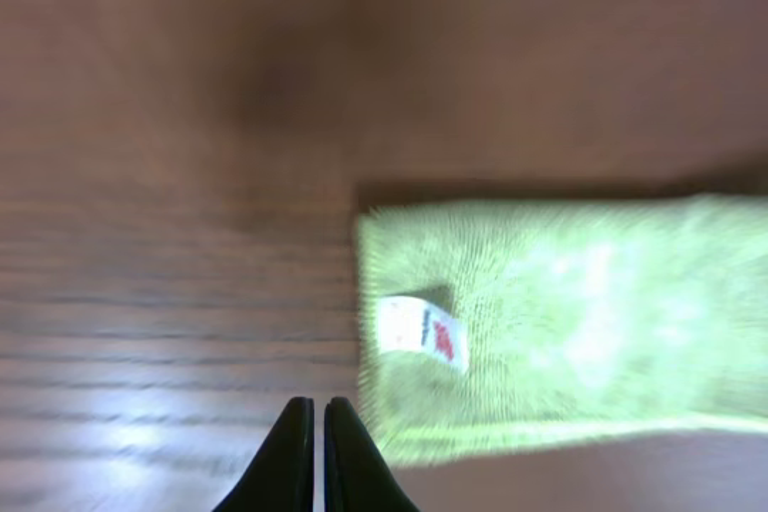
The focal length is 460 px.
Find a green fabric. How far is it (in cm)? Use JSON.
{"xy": [608, 292], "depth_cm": 20.8}
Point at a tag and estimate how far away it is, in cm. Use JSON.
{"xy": [416, 327], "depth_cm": 19.1}
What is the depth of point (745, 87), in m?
0.208
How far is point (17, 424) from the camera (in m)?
0.173
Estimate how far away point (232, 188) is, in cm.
17.6
